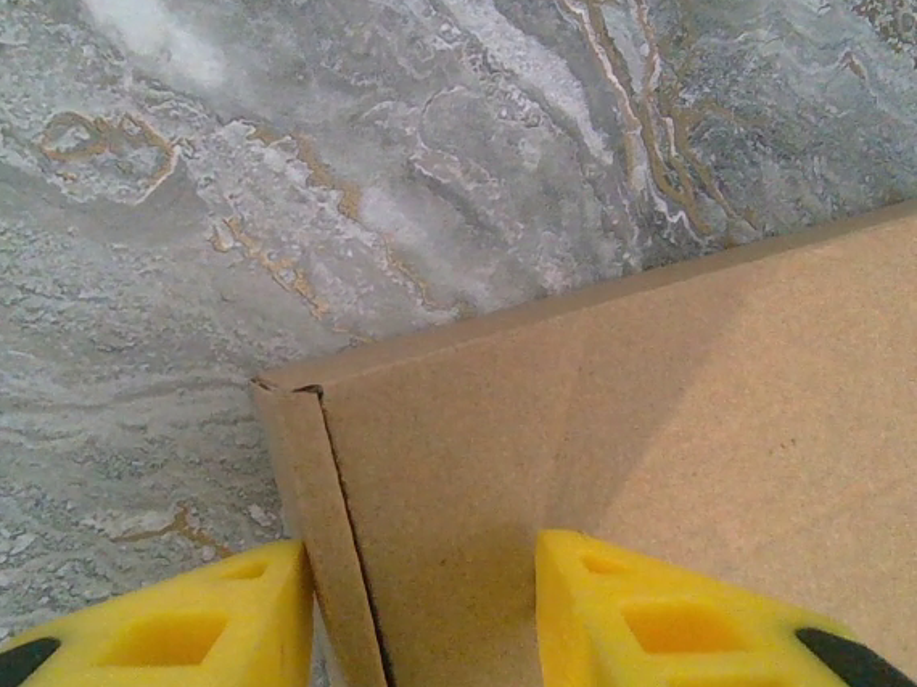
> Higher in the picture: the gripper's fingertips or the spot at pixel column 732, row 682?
the gripper's fingertips
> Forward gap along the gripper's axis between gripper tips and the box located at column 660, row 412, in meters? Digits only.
0.017
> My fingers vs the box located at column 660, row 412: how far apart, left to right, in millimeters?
right: 38
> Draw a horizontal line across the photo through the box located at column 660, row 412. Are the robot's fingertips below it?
yes
